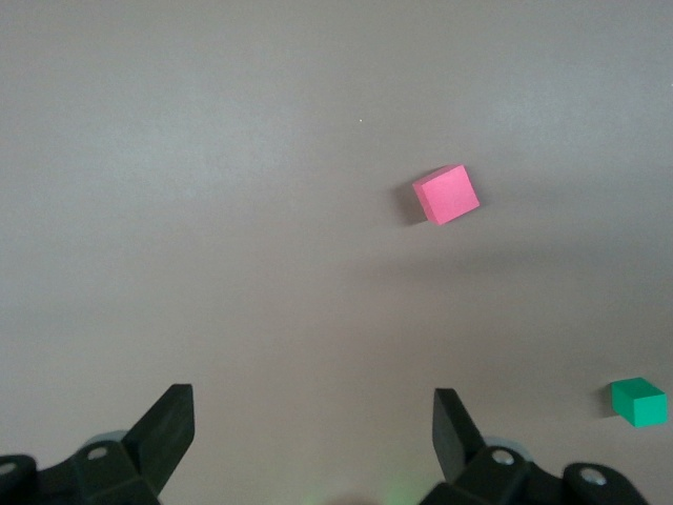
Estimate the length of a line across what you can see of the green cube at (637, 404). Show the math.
True size ≈ 7.4 cm
Edges: (633, 377), (642, 427)
Apparent size = √((642 − 633)² + (427 − 377)²) = 51 px
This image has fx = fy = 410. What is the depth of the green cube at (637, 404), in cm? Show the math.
Depth = focal length × true size ÷ apparent size = 410 × 7.4 ÷ 51 = 59.5 cm
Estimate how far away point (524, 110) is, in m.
0.56
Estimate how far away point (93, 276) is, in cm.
60.4
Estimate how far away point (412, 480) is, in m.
0.69
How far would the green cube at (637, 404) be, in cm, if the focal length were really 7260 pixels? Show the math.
Depth = focal length × true size ÷ apparent size = 7260 × 7.4 ÷ 51 = 1053.4 cm
